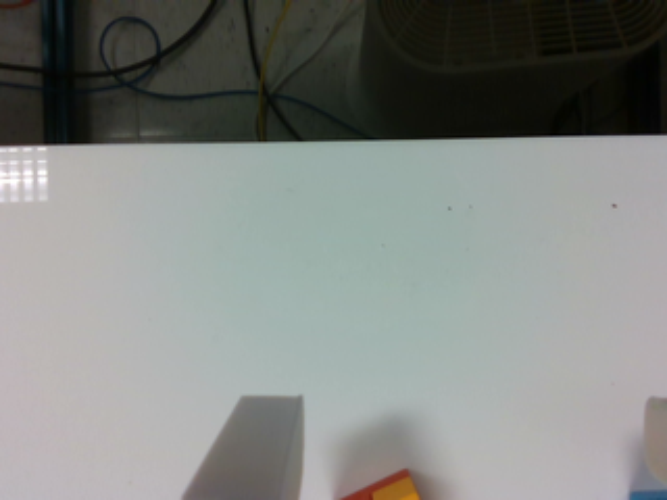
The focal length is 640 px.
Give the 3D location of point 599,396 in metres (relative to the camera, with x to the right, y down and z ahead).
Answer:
(0.127, 0.071, 0.309)

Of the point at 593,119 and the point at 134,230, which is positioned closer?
the point at 134,230

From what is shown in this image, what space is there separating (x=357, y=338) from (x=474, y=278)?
6.4 cm

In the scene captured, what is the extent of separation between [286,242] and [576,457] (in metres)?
0.17

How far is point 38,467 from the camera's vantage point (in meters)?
0.31

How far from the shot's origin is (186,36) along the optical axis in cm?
121.1

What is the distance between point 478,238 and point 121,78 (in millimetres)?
1076

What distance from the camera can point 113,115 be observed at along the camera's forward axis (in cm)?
122.6

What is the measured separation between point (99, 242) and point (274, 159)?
95 millimetres

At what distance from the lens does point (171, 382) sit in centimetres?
31.2

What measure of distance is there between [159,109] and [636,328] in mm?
1076

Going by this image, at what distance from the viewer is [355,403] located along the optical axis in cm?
31.0

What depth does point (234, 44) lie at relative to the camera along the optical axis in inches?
47.95

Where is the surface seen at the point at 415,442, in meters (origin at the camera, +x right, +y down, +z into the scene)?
(0.039, 0.094, 0.310)

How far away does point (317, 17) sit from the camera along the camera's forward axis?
3.960 ft

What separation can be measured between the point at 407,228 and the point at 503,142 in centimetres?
6.3

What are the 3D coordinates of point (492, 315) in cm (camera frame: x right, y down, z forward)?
(7.7, 3.2, 31.1)

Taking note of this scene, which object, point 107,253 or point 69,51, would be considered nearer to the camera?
point 107,253

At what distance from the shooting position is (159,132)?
1.23m

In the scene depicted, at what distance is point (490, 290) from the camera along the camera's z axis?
1.022 ft
